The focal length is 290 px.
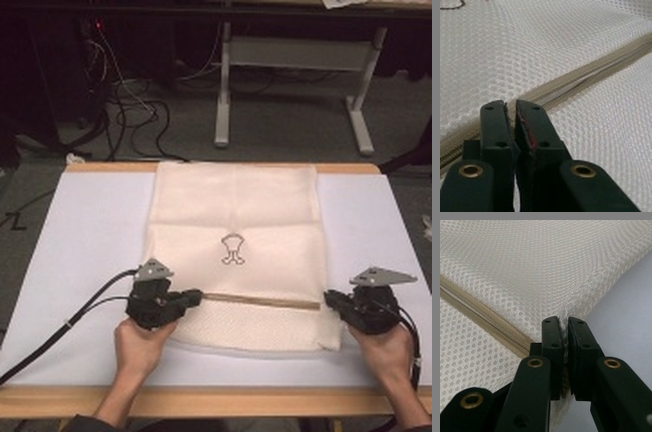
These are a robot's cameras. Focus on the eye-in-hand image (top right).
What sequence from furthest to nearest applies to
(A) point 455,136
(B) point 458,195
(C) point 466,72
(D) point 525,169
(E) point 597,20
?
1. (E) point 597,20
2. (C) point 466,72
3. (A) point 455,136
4. (D) point 525,169
5. (B) point 458,195

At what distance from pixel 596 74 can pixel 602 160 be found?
0.066m

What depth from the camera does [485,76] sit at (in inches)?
5.86

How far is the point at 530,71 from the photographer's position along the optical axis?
0.167 meters

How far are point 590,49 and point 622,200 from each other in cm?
16.5

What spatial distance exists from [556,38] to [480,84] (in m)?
0.099

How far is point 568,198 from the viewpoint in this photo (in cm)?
6.7

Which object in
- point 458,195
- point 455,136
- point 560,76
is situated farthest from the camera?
point 560,76

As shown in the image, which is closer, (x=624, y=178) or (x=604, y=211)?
(x=604, y=211)

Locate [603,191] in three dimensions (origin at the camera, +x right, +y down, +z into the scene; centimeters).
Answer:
(1.2, 1.9, 6.7)

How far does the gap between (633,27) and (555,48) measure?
9.3 cm

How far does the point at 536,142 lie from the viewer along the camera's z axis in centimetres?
8.1

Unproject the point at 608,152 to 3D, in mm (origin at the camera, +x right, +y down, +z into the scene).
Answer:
(36, 28, 182)

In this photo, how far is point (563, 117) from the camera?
17.4 centimetres

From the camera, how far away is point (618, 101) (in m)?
0.213

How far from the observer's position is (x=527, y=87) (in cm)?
15.7

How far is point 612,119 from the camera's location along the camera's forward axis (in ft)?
0.655

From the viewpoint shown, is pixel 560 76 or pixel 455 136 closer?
pixel 455 136

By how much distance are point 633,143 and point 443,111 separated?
129 mm

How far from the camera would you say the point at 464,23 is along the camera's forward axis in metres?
0.178

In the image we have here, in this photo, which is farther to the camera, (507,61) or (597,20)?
(597,20)

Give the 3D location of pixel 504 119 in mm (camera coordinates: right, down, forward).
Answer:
(-14, 4, 94)
